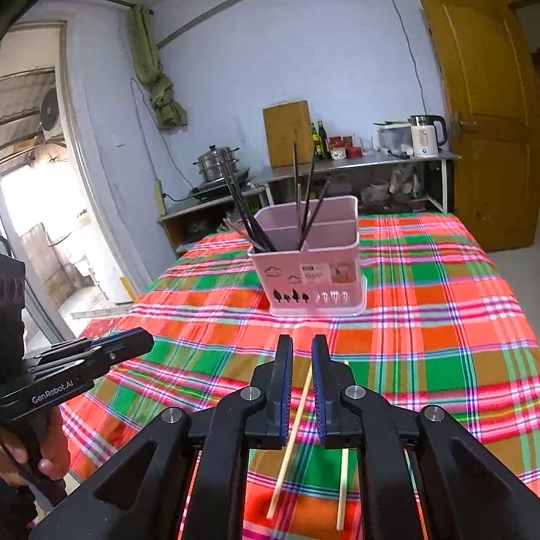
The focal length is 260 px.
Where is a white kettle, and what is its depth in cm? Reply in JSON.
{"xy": [425, 133], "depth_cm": 106.2}
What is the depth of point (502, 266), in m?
1.326
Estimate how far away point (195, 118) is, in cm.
149.6
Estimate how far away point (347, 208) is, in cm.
35.4
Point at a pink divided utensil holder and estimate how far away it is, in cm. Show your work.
Pixel: (316, 280)
Edges: (254, 266), (358, 254)
Apparent span = sqrt((358 - 254)^2 + (266 - 254)^2) = 105 px
Physical span ≈ 13.9 cm
Depth = focal length * physical span / apparent span = 260 * 13.9 / 105 = 34.4 cm
